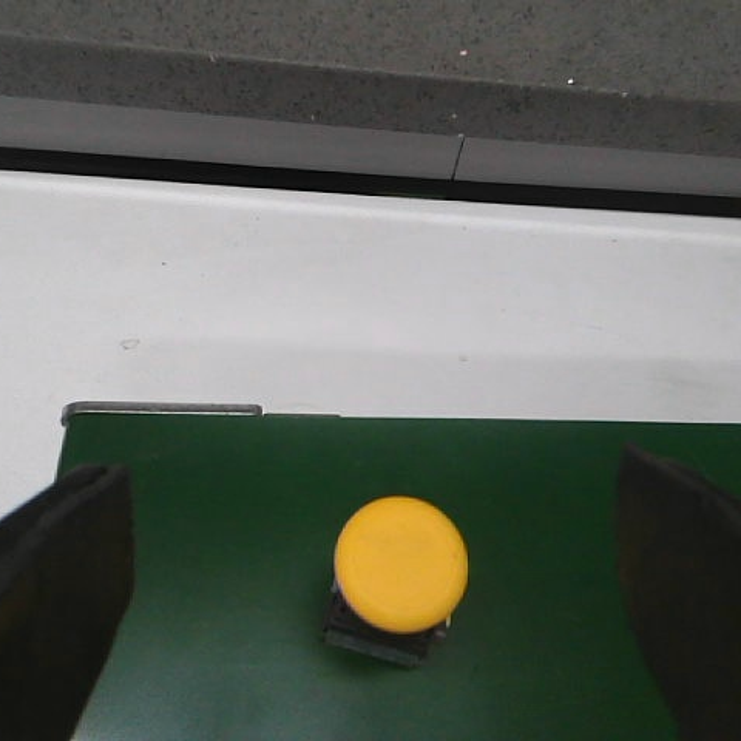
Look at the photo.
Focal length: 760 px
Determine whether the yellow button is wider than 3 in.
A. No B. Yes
A
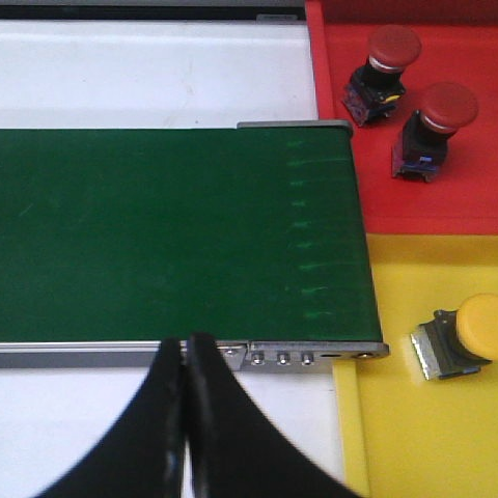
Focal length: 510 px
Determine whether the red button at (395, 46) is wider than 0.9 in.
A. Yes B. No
A
